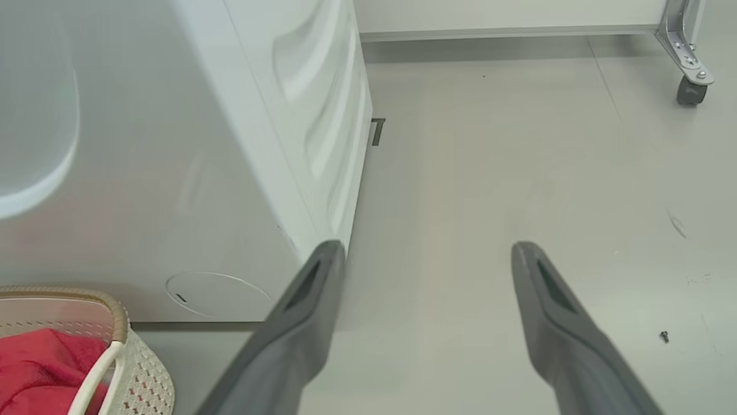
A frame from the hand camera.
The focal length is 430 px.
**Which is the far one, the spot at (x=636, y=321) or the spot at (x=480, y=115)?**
the spot at (x=480, y=115)

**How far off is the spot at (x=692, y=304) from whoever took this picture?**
478 millimetres

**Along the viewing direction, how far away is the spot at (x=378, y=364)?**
492 millimetres

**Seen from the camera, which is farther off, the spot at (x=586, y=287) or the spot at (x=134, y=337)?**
the spot at (x=586, y=287)

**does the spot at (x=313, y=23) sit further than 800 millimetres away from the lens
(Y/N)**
N

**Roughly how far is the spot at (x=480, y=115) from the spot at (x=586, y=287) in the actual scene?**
420 millimetres

